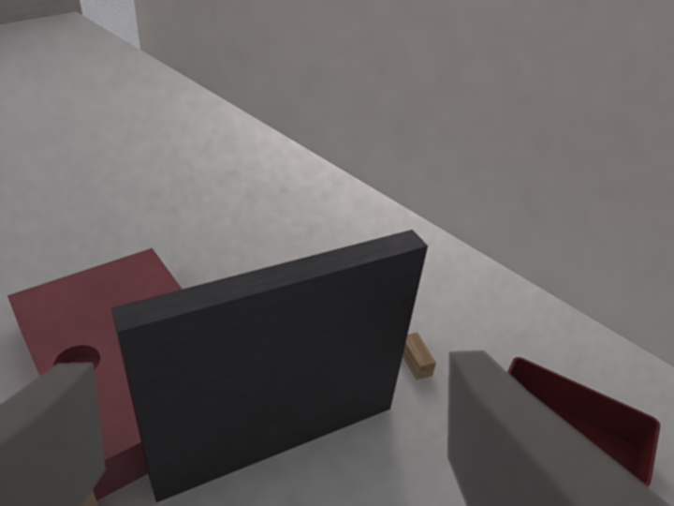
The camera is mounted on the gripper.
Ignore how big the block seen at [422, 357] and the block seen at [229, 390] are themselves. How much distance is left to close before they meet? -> 4.0 cm
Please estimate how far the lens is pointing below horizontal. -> 39°
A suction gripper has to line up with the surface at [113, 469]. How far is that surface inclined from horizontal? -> 90°
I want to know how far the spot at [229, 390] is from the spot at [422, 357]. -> 21.9 cm
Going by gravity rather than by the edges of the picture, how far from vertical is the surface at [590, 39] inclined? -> 0°
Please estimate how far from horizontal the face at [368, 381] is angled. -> 90°
